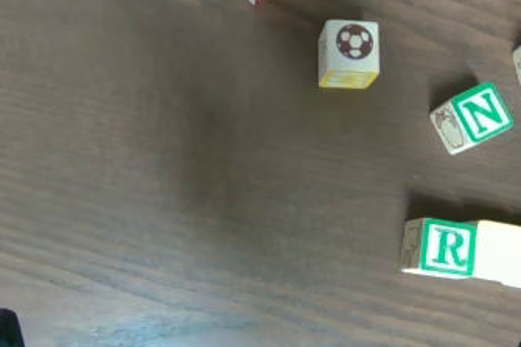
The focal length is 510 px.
Operator: Is the pale yellow-faced cube at (349, 38) broader than 0.02 metres?
A: No
B: Yes
Robot: B
Operator: Toward which side of the image, left or right, must the pale yellow-faced cube at (349, 38) move to be horizontally centred?
A: right
B: left
Robot: B
